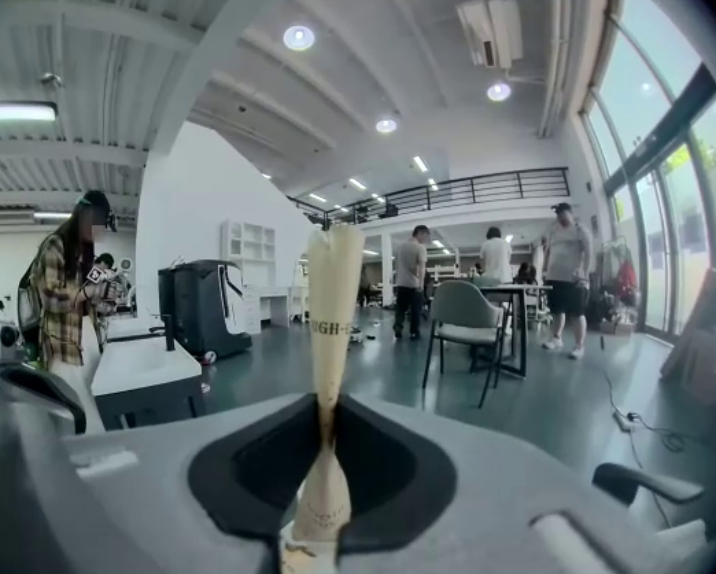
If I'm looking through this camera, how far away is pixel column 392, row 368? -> 1.851 m
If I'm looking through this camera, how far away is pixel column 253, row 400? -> 1.183 m
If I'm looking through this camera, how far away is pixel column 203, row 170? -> 2.489 m
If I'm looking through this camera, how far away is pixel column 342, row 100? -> 4.771 m
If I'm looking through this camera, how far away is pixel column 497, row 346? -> 1.146 m
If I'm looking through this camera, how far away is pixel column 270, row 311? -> 3.729 m
